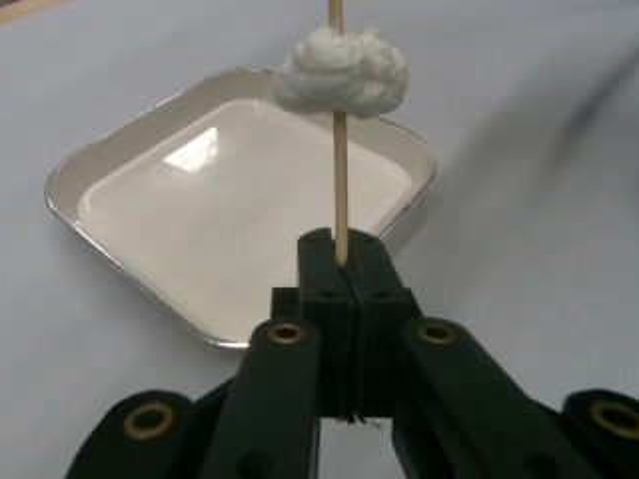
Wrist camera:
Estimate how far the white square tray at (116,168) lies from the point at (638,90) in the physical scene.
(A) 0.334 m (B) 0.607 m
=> (A)
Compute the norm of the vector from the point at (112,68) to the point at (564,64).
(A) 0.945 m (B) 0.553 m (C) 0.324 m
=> (C)
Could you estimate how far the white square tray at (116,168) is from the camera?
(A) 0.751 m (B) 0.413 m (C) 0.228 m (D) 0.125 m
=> (C)
